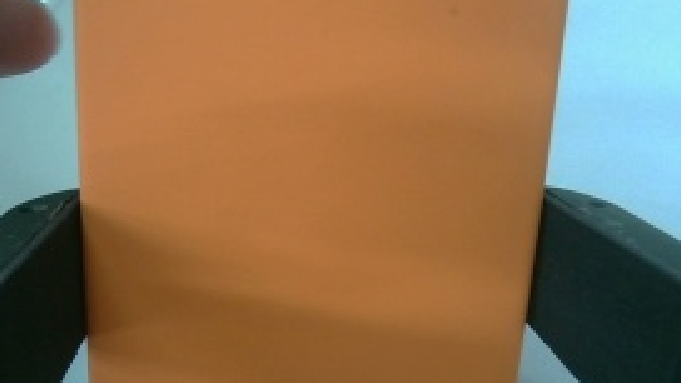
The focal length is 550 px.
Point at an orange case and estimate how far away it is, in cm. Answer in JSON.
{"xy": [316, 66], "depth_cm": 7.6}
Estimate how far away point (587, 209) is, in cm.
8.1
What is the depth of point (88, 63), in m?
0.086
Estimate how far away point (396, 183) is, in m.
0.079
